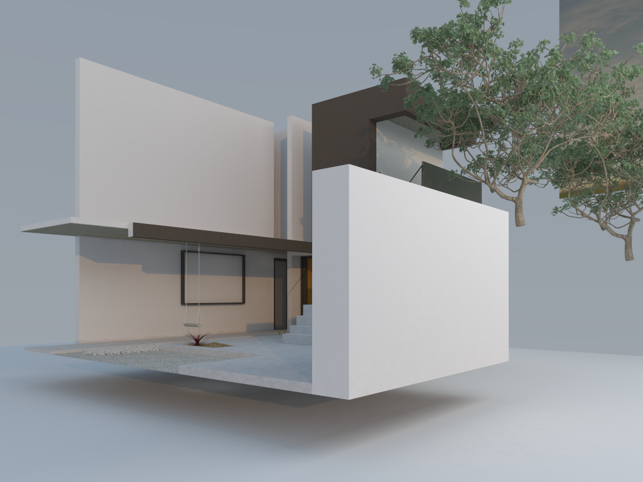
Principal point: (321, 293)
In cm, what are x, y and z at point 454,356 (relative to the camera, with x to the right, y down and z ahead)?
(175, 84, 732)

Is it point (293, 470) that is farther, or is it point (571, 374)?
point (571, 374)

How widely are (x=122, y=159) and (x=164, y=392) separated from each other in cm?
542

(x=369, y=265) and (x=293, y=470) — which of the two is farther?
(x=369, y=265)

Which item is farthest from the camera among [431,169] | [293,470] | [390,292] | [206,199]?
[206,199]

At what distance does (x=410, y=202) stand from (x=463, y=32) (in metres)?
3.77

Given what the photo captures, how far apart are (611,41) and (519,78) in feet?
45.3

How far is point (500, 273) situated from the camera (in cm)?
851

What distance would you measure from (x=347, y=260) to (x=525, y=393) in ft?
17.9

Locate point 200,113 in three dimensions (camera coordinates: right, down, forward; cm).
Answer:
(-296, -441, 1355)

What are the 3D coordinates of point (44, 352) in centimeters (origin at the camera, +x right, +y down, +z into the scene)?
(-494, 105, 987)

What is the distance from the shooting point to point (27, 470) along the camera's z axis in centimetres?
533

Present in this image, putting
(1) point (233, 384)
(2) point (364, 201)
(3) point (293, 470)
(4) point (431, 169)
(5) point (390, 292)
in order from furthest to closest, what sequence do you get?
(4) point (431, 169) > (1) point (233, 384) > (5) point (390, 292) > (2) point (364, 201) > (3) point (293, 470)

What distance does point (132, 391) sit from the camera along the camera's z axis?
31.6 ft

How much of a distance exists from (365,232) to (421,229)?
3.83 ft

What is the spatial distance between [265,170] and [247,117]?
4.80 ft

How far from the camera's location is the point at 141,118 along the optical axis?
1230cm

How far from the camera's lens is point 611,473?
5.25 m

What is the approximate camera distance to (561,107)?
9.56 meters

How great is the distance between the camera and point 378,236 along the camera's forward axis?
5957mm

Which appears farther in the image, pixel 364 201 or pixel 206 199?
pixel 206 199

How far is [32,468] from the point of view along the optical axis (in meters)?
5.39

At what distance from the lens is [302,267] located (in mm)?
15154
